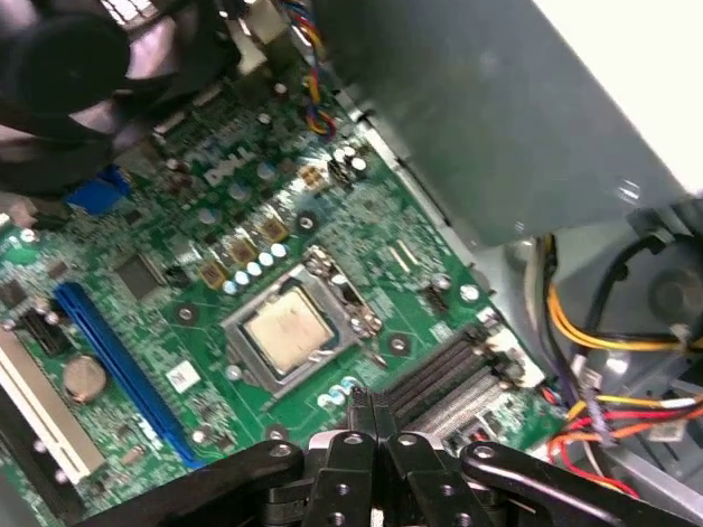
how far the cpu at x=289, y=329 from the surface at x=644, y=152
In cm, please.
Roughly 16.5 cm.

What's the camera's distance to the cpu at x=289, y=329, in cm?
Roughly 21.4 cm.

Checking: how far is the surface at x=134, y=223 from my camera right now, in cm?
Roughly 22.2 cm.

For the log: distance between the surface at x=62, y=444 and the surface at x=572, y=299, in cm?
Roughly 26.1 cm.

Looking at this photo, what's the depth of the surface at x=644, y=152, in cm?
Roughly 8.2 cm.

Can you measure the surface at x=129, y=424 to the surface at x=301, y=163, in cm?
Roughly 15.6 cm.

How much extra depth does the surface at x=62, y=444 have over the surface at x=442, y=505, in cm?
Roughly 12.3 cm.

